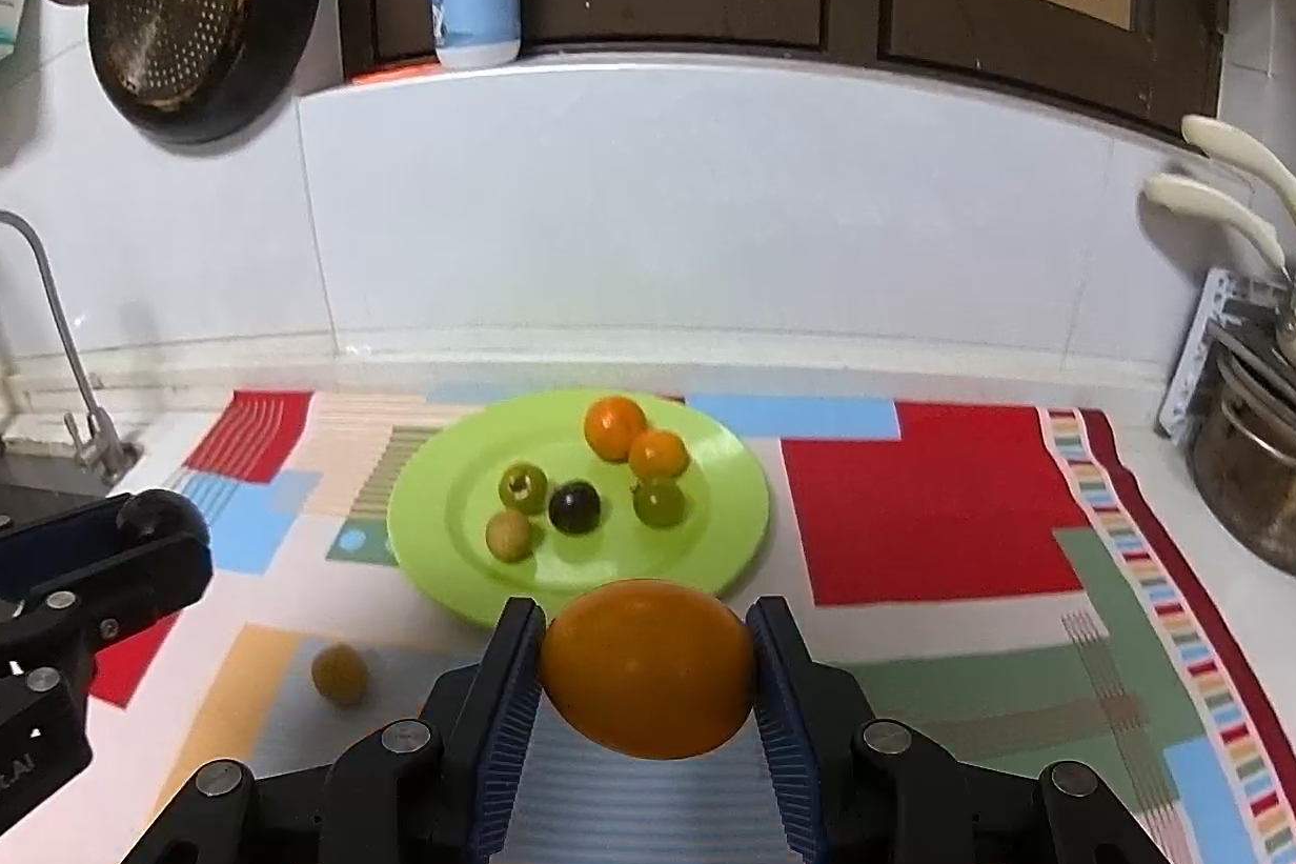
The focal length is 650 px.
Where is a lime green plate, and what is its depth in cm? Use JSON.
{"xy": [445, 498], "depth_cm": 37.2}
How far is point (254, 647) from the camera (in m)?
0.285
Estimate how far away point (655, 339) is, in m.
0.458
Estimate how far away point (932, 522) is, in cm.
37.1
